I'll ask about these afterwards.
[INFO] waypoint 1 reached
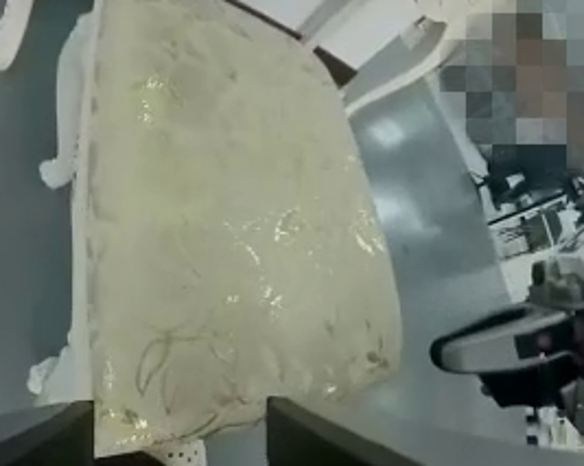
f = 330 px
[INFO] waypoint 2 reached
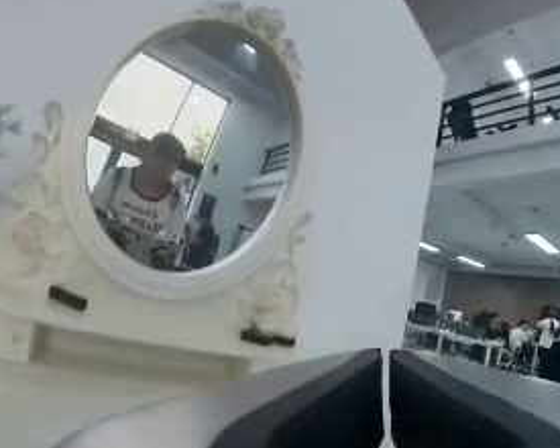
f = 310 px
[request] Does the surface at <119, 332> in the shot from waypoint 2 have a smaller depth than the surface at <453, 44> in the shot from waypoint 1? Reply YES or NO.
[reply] YES
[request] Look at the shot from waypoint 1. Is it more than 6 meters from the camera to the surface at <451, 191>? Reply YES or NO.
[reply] NO
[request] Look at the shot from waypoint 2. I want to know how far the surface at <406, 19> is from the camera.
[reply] Approx. 1.04 meters
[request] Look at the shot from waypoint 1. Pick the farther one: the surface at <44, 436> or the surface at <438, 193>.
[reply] The surface at <438, 193>
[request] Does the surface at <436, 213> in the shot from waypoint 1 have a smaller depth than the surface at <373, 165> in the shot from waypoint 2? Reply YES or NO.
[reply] NO
